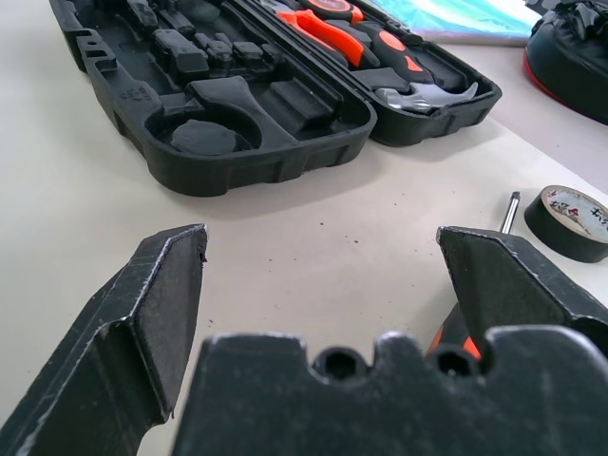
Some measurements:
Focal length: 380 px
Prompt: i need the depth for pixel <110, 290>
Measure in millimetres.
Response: About 64 millimeters.

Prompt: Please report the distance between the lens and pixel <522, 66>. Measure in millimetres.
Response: About 467 millimeters.

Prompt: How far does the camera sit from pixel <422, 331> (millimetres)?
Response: About 156 millimeters.

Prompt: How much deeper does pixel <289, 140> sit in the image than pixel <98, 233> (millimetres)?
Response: About 41 millimeters.

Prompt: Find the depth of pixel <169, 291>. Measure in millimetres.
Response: About 73 millimeters.

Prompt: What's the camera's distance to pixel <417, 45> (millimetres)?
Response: About 338 millimeters.

